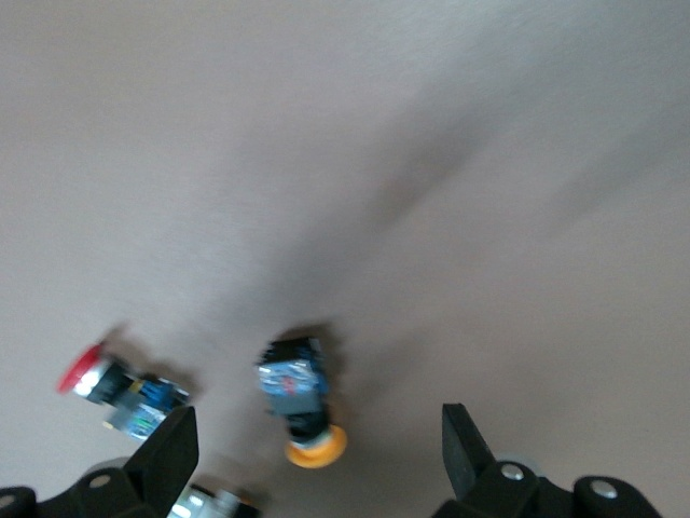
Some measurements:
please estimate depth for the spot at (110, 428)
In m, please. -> Approximately 0.336 m.
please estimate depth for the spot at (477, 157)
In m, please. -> Approximately 0.224 m.
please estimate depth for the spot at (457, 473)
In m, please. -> Approximately 0.128 m.
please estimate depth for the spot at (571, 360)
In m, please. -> Approximately 0.264 m.
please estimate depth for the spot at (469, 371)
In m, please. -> Approximately 0.275 m.
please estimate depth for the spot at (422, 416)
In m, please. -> Approximately 0.293 m.
